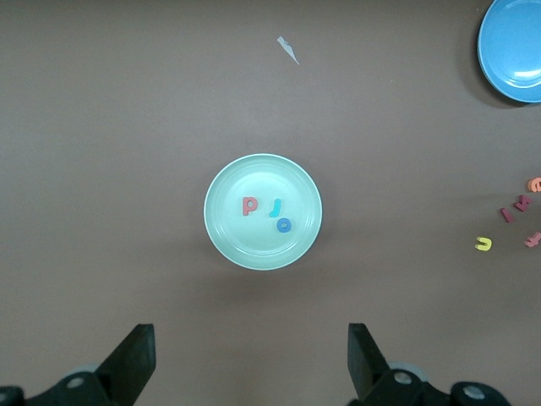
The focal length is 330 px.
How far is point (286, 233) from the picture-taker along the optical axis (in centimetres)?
57.0

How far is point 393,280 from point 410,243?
7.5 cm

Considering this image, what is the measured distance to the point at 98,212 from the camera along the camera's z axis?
564mm

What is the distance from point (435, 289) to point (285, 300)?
0.279 metres

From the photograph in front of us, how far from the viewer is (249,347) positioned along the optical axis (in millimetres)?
602

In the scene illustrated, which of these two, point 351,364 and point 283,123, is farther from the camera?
point 283,123

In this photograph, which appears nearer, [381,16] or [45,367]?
[381,16]

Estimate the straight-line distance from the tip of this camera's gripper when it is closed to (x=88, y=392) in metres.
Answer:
0.081

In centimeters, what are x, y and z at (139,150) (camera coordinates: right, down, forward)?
(-22.8, -9.4, 55.4)

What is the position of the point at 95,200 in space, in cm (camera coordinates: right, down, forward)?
(-30.7, -1.1, 56.1)

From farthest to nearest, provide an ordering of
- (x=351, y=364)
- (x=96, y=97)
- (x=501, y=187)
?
(x=501, y=187), (x=96, y=97), (x=351, y=364)

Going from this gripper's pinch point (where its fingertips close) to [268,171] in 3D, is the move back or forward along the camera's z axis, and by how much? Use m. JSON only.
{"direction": "forward", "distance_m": 0.391}

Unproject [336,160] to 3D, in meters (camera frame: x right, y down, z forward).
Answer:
(0.109, -0.080, 0.568)

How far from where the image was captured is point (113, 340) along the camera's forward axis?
59.1 centimetres

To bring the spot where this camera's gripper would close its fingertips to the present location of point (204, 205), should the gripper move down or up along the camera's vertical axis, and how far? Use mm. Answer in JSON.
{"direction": "up", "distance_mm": 63}

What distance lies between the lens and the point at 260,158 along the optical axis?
54.4 centimetres

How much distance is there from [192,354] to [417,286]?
17.03 inches

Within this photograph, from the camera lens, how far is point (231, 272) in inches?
23.00

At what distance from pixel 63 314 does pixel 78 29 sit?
1.601 ft

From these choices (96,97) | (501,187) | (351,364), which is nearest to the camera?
(351,364)

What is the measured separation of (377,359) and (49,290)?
2.098 ft

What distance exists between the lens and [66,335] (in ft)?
1.925

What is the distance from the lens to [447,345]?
616mm

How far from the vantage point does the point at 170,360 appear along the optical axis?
59.9 centimetres

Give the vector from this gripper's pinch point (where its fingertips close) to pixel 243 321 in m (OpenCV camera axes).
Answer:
(-0.045, 0.147, 0.431)

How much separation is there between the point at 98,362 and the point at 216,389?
0.730 feet
